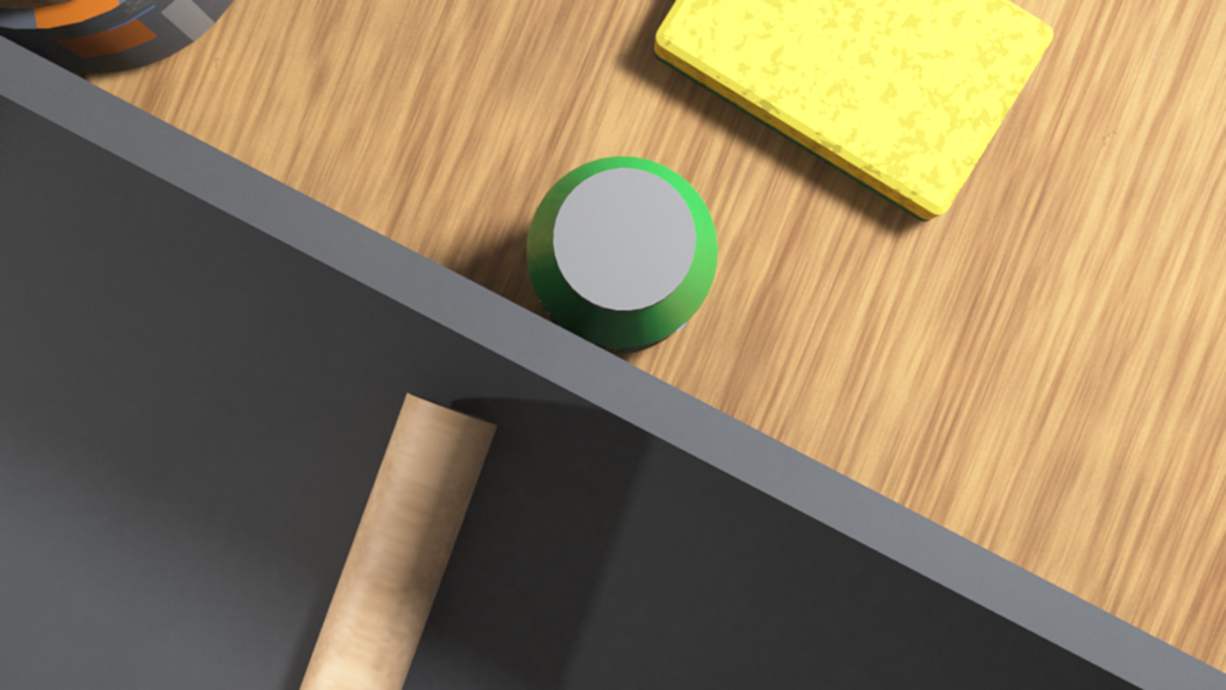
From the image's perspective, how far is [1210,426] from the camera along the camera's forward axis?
585mm

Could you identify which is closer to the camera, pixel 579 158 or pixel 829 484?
pixel 829 484

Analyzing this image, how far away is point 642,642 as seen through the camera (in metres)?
0.580

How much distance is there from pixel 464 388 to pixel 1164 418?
18.9 centimetres

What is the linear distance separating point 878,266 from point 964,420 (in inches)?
1.88

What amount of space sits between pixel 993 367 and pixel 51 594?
0.854 ft

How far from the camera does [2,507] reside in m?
0.579

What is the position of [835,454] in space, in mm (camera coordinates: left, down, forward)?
(-60, 30, 584)

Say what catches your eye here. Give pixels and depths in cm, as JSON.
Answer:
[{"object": "bottle", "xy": [622, 253], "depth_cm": 45.6}]

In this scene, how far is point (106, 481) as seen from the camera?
580 millimetres

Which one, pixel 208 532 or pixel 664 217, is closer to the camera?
pixel 664 217

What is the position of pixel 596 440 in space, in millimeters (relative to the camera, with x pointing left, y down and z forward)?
(4, 25, 581)

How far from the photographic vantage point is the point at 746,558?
58.0 centimetres

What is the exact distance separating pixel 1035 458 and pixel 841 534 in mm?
57

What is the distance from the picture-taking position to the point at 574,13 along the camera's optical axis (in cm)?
58.6

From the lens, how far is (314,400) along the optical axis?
1.904 ft

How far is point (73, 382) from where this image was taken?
580mm

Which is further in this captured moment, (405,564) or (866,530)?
(405,564)
